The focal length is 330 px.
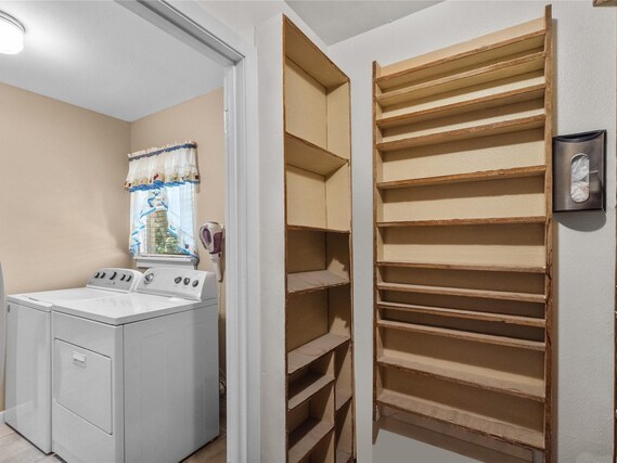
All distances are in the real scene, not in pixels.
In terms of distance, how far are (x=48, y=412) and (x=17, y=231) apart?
139 centimetres

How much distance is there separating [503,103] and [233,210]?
4.28 ft

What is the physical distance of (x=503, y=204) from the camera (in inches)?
59.5

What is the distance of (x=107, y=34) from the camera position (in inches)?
76.2

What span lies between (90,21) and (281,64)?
4.39ft

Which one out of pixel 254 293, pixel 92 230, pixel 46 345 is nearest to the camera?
pixel 254 293

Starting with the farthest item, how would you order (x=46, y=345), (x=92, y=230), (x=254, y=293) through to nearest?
(x=92, y=230), (x=46, y=345), (x=254, y=293)

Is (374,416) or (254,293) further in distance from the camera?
(374,416)

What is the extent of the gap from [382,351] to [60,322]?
1.90 m

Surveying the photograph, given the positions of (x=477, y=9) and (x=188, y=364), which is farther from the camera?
(x=188, y=364)

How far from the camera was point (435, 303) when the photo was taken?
1.66 metres

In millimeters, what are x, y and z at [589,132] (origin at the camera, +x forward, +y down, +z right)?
(1325, -397, 1128)

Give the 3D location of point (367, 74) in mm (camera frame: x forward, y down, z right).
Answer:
(1848, -890, 330)

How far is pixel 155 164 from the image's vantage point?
9.68 ft

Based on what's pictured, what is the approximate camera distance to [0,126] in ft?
7.97

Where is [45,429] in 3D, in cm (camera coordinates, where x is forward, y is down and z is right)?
(202, 125, -166)

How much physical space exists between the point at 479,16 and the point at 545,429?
1.83 meters

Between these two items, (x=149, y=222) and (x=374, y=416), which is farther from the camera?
(x=149, y=222)

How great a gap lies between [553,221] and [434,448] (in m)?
1.25

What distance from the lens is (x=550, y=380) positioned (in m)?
1.29

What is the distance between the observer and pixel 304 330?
173 centimetres

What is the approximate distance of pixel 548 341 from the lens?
131 cm

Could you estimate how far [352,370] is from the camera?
1859 millimetres
